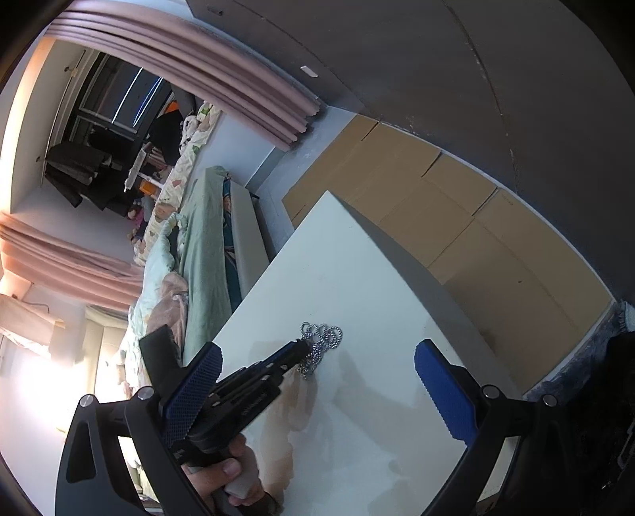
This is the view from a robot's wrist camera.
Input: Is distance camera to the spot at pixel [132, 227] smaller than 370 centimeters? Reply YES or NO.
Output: YES
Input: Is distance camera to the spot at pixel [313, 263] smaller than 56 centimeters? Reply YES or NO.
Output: YES
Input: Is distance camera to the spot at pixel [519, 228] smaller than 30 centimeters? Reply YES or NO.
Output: NO
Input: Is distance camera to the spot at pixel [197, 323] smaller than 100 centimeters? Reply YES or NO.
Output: YES
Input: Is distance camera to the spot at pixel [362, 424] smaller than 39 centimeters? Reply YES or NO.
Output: YES
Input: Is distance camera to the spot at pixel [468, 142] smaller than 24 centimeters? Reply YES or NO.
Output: NO
